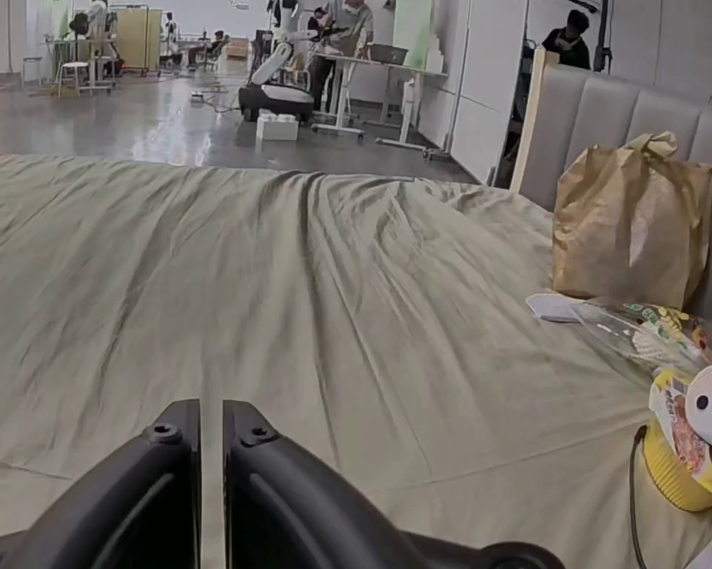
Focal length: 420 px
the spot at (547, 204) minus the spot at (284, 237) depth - 14.5 in
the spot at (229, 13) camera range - 219.7 in
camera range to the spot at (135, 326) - 15.1 in
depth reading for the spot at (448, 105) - 137.8 in
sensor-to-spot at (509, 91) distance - 96.6 in
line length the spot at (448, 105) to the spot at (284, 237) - 132.2 in
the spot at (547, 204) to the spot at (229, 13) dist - 258.9 in
